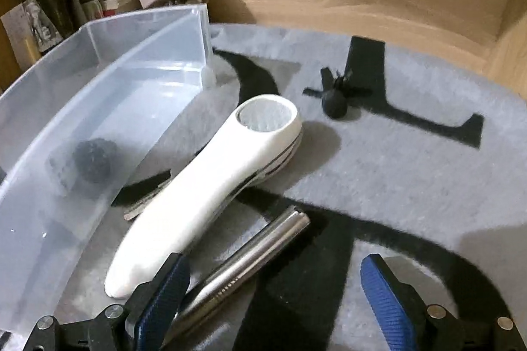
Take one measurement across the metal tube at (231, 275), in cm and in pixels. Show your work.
True size ≈ 1.4 cm
Edge pixels: (221, 264), (241, 286)
Size in pixels = √((241 − 221)² + (286 − 264)²) = 30 px
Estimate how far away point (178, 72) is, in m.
0.179
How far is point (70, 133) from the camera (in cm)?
10.1
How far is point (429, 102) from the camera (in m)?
0.206
